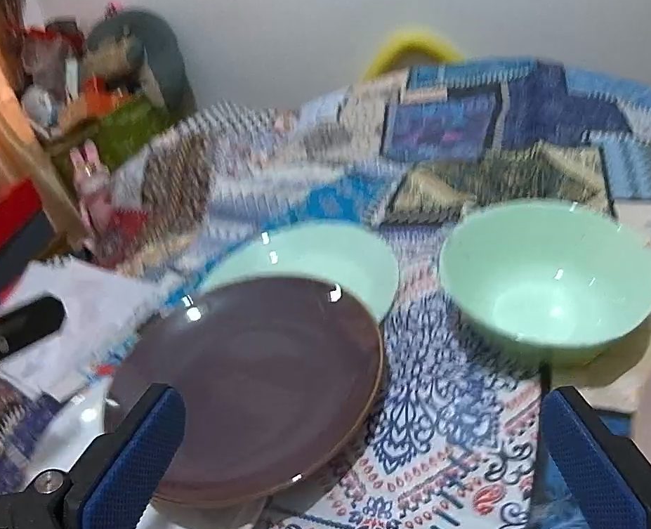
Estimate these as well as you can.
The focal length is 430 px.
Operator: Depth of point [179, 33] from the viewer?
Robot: Roughly 1478 mm.
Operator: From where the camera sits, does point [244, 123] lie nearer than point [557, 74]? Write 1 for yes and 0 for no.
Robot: 0
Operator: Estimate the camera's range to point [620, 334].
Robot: Looks like 184 mm.
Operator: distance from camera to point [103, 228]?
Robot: 935 mm, roughly.
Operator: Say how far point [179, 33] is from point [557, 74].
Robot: They're about 1433 mm apart.
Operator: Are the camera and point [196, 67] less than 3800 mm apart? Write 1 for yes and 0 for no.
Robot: 1
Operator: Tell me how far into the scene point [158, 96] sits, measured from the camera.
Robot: 1456 mm.
